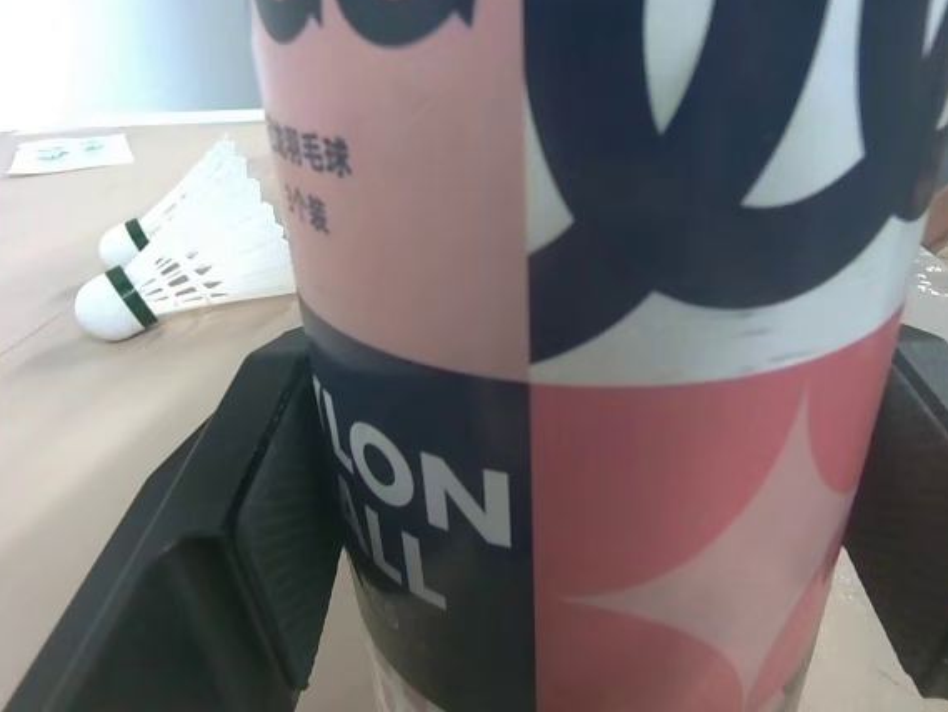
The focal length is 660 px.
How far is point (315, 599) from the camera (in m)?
0.069
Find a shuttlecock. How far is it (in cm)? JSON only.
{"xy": [209, 265], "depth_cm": 25.7}
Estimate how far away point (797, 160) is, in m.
0.048
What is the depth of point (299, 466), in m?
0.066
